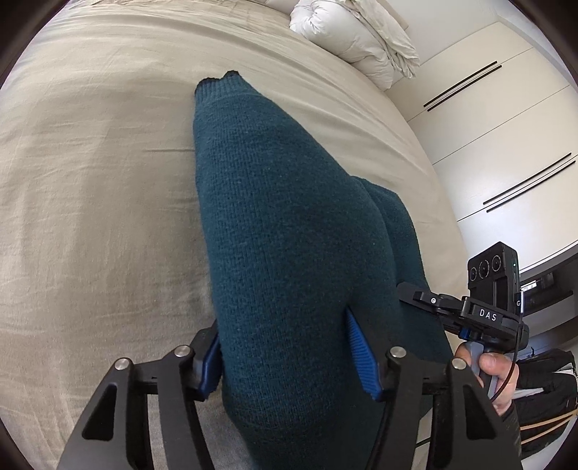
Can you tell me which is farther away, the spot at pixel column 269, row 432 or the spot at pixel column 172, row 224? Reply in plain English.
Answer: It would be the spot at pixel column 172, row 224.
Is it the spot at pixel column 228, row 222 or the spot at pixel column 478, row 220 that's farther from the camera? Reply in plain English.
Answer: The spot at pixel column 478, row 220.
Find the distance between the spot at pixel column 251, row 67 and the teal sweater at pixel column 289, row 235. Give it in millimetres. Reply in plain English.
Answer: Approximately 276 mm.
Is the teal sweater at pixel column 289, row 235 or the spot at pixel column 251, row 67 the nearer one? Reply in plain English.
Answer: The teal sweater at pixel column 289, row 235 is closer to the camera.
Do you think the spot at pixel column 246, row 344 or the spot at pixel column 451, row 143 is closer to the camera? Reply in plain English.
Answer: The spot at pixel column 246, row 344 is closer.
